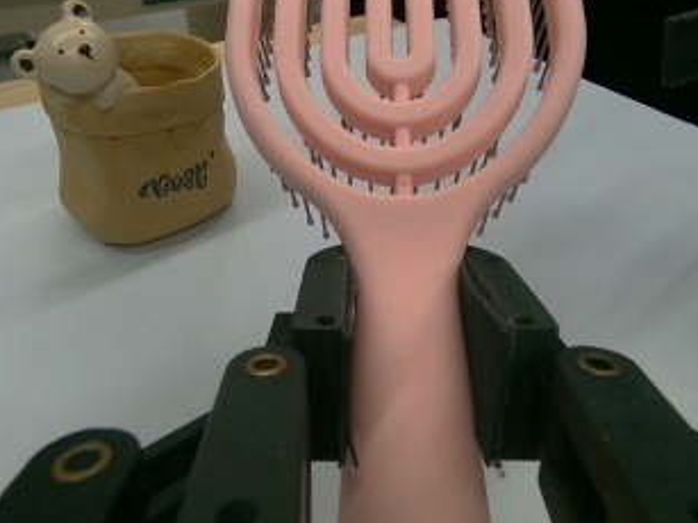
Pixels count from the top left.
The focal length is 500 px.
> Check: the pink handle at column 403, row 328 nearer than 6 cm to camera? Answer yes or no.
No.
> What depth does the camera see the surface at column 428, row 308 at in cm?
8.1 cm.
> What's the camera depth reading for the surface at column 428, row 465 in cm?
It's roughly 7.4 cm from the lens.
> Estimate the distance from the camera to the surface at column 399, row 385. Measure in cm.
It's roughly 7.7 cm from the lens.
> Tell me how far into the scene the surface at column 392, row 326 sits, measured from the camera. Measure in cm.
About 8.0 cm from the camera.
